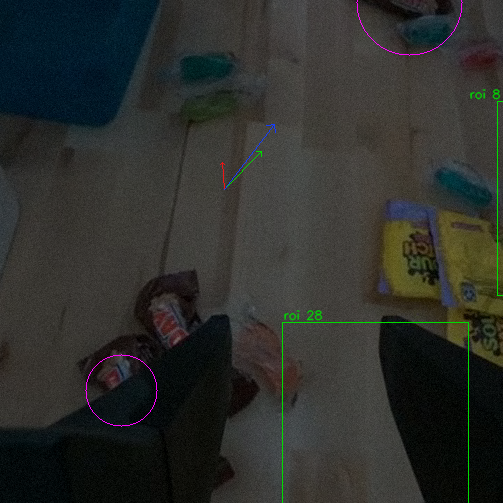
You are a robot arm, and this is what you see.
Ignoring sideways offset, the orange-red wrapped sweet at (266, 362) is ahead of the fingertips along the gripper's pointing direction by 13 centimetres.
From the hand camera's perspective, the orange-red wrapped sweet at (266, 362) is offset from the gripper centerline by 9 centimetres down.
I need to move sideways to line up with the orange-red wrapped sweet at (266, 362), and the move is 1 centimetre left.
